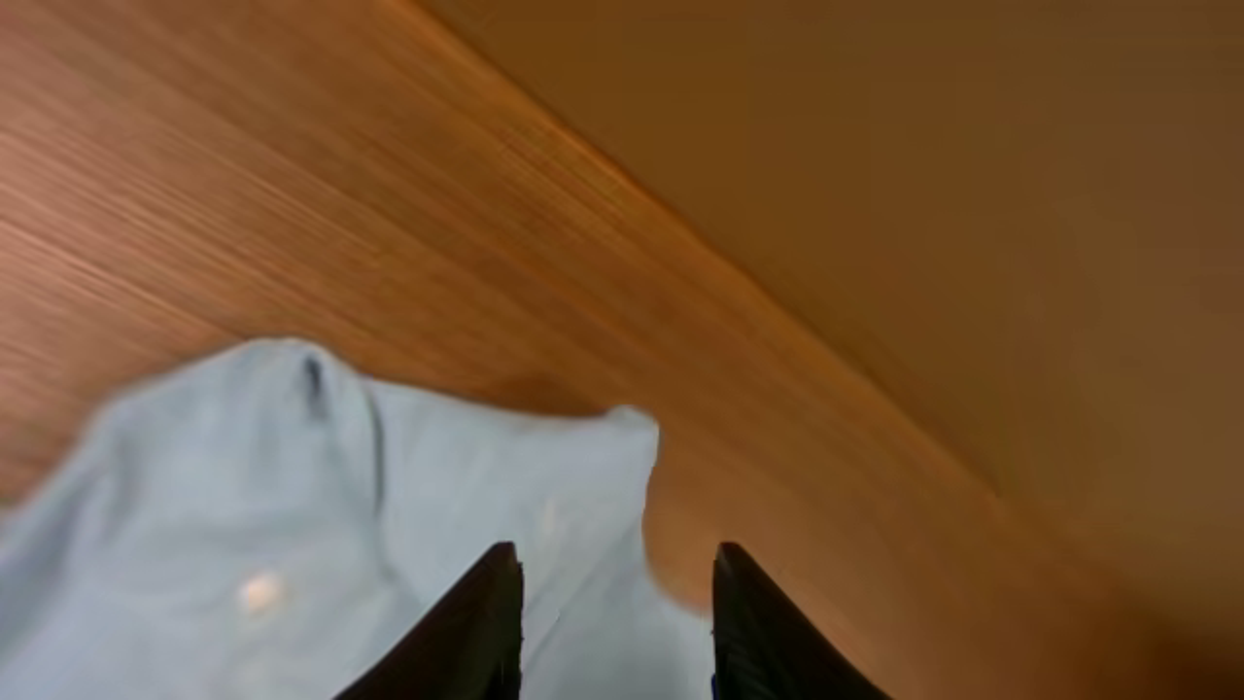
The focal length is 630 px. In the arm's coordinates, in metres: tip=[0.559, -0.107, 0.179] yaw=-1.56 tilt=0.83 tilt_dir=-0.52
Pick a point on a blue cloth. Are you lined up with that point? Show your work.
Blue cloth: at (282, 494)
Where the gripper would land if lowered straight down: (395, 528)
Error right in the picture ~ -0.043 m
Error up in the picture ~ 0.012 m
Picture right, in the arm's axes = (cos(yaw), sin(yaw)) = (cos(-1.56), sin(-1.56)) = (0.011, -1.000)
Picture up, in the arm's axes = (-sin(yaw), cos(yaw)) = (1.000, 0.011)
Move = error right * picture right + error up * picture up = -0.043 * (0.011, -1.000) + 0.012 * (1.000, 0.011) = (0.012, 0.043) m
Goal = tip + move = (0.559, -0.107) + (0.012, 0.043) = (0.571, -0.064) m
Length of the move = sqrt(0.012**2 + 0.043**2) = 0.045 m
Lined up (within 0.02 m)? 0.045 >= 0.02, so no
